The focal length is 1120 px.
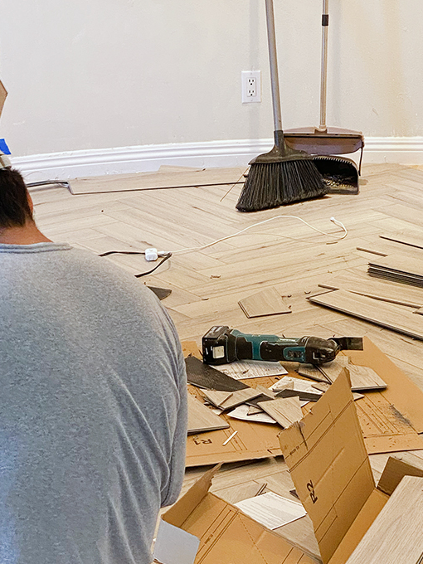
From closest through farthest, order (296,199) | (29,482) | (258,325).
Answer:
(29,482), (258,325), (296,199)

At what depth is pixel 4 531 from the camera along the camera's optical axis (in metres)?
1.25

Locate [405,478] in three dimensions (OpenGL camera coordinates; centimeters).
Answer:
(37, -37, -209)

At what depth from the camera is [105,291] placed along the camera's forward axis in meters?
1.32

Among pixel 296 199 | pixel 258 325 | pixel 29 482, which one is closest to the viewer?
pixel 29 482

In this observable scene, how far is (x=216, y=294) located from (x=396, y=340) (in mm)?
668

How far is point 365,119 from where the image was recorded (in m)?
5.29

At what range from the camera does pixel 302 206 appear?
4.61m

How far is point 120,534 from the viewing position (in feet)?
4.42

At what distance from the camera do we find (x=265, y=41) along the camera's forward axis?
5.19 metres

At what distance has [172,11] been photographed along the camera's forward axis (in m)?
5.10

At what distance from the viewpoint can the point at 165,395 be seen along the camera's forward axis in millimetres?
1365

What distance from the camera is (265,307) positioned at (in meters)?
3.43

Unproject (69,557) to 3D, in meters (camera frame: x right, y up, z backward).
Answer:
(-0.17, -0.32, -1.29)

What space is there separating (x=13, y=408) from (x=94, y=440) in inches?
4.1

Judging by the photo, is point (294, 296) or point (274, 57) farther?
point (274, 57)

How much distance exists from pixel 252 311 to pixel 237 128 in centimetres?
204

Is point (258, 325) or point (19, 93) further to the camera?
point (19, 93)

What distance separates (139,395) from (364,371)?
5.31ft

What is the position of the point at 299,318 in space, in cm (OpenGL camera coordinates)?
(26, -11, -336)

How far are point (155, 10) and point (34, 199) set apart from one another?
3.42 feet

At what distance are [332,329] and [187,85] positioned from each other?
225 centimetres

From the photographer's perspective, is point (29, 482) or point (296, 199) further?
point (296, 199)
